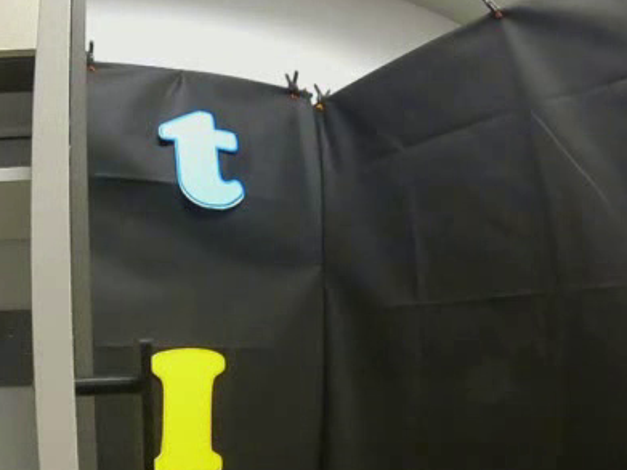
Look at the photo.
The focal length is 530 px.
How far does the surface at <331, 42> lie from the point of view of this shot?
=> 216.5 centimeters
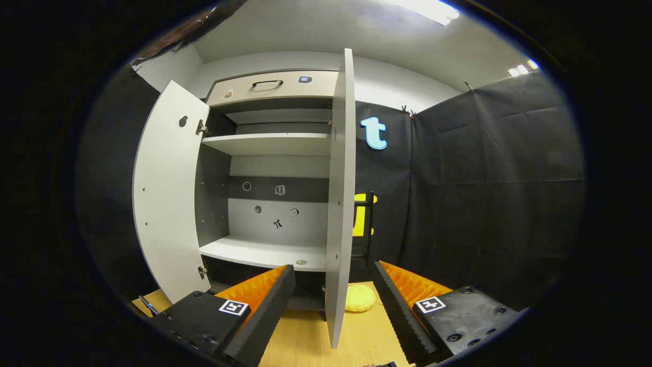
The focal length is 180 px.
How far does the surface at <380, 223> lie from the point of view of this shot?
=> 111.5 centimeters
